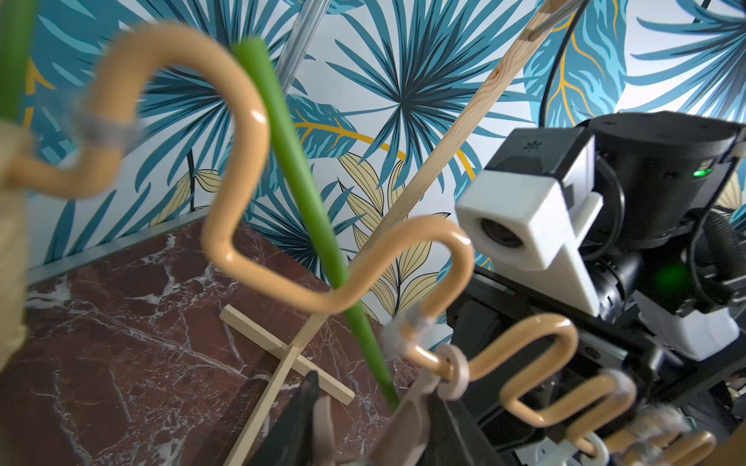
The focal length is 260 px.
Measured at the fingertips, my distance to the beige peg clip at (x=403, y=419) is 16 millimetres.
